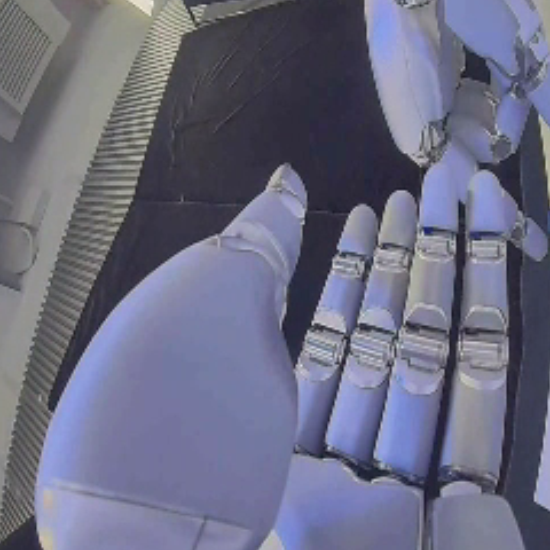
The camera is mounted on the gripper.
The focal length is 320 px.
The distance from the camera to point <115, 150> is 1.39 m.
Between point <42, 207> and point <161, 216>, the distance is 1.02 m.
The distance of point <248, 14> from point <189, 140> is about 0.59 m.
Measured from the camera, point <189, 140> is 1.13 m away.
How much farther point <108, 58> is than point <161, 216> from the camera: 0.66 m.
